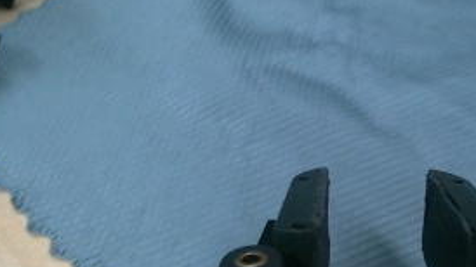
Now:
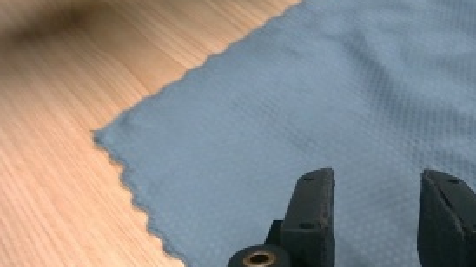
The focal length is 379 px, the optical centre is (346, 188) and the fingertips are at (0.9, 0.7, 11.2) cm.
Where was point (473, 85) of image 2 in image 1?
[310, 5]
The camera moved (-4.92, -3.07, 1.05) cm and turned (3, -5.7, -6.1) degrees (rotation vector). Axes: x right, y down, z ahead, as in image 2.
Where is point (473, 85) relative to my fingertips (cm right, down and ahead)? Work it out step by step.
Match in image 1: (310, 5)
Lens distortion: small
Corrected for the turn = (310, 5) rotated by (-3, 5.7, 6.1) degrees = (366, 28)
Disparity in x = 366 - 473 = -107 px
Pixels from centre = 366 - 346 = 20 px
Depth = (focal length * move right - pixels from centre * move ahead) / disparity = (379 * (-4.92) - 20 * 1.05) / (-107) = (-1864.68 - 21) / (-107) = -1885.68 / (-107) = 17.6 cm
Right of the camera = (x - centre x) * depth / focal length = (473 - 346) * 17.6 / 379 = 5.9 cm
Down from the camera = (y - centre y) * depth / focal length = (85 - 188) * 17.6 / 379 = -4.8 cm
From the fingertips = (right, down, depth) - fingertips = (5.9, -4.8, 17.6) - (0.9, 0.7, 11.2) = (5.0, -5.5, 6.4) cm
Would closing now pinch that exact spot? no
